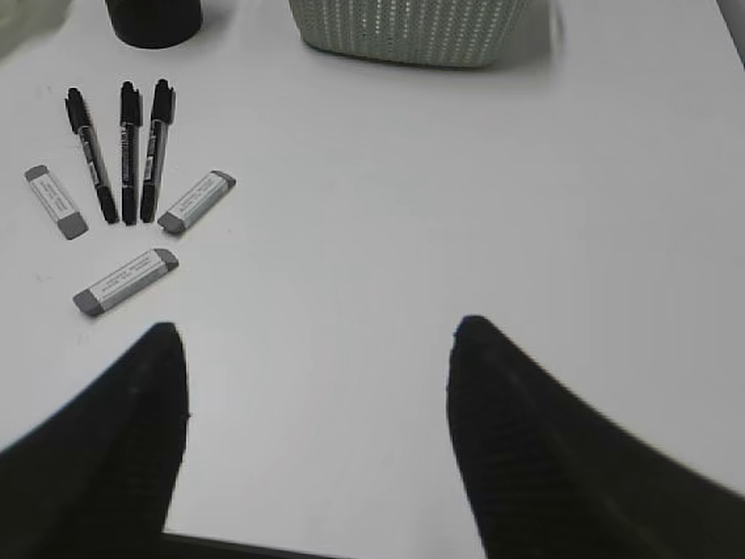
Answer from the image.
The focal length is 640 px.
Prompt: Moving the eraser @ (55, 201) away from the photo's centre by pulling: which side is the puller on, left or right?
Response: Left.

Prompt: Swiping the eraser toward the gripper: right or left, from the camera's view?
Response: Right.

